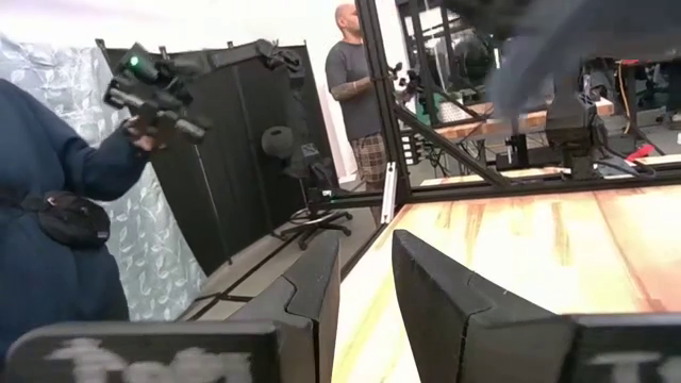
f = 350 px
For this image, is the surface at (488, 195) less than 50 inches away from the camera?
Yes
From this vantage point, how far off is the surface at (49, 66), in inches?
The surface at (49, 66) sits about 69.8 inches away.
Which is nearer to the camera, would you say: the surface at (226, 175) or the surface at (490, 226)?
It looks like the surface at (490, 226) is nearer.
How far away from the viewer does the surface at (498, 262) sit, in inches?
Approximately 20.0 inches.
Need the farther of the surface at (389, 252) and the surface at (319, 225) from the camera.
That would be the surface at (319, 225).
